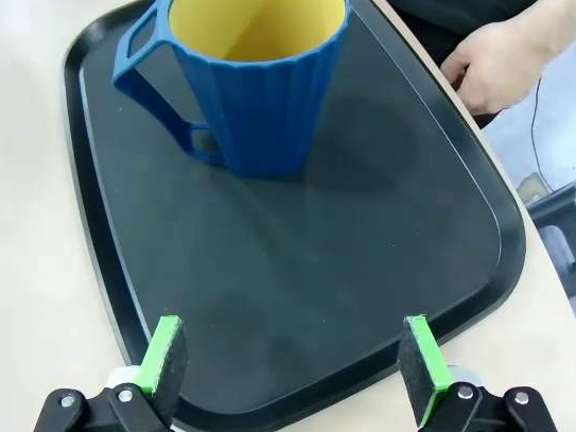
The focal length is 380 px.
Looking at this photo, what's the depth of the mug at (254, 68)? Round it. 13 cm
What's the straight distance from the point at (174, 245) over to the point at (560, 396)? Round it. 29 cm
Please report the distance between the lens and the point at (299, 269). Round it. 23 cm
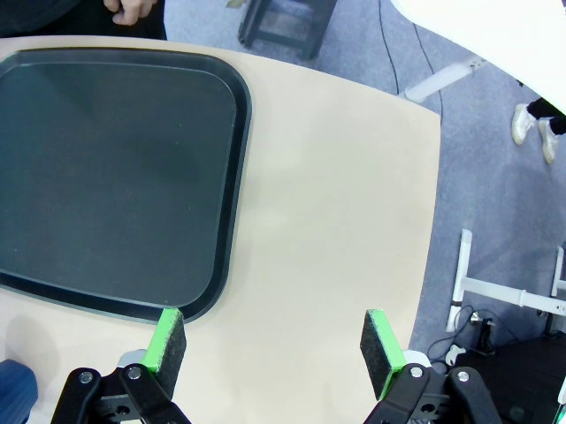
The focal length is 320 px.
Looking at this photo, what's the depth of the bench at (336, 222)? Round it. 33 cm
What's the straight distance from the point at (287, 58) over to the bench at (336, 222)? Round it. 108 cm
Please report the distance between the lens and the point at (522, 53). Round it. 42 cm
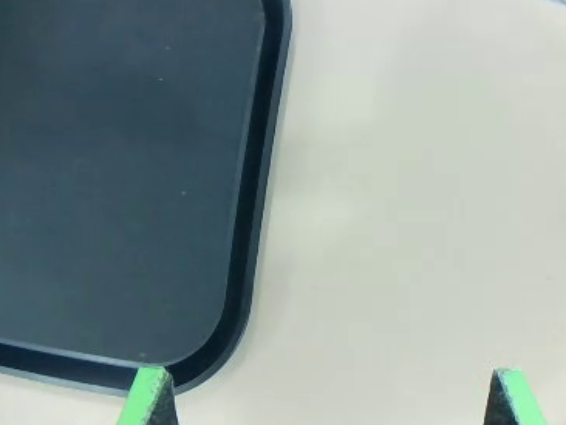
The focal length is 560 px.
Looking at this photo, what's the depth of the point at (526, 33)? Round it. 33 cm
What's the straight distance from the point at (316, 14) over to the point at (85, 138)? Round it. 15 cm
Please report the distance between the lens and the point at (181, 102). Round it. 31 cm
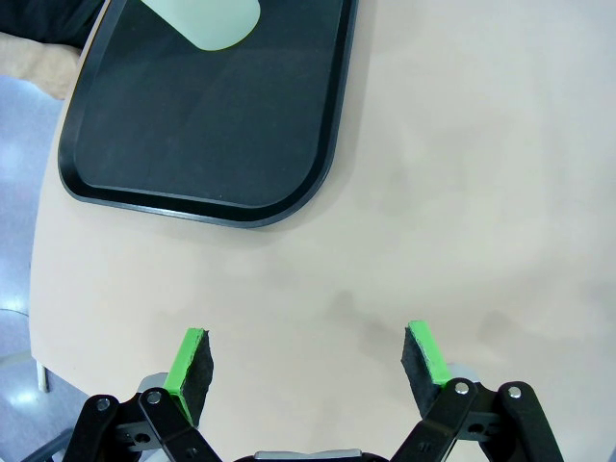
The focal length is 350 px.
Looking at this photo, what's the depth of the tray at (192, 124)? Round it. 25 cm
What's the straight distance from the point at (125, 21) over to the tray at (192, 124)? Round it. 17 cm
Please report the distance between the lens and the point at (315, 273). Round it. 23 cm
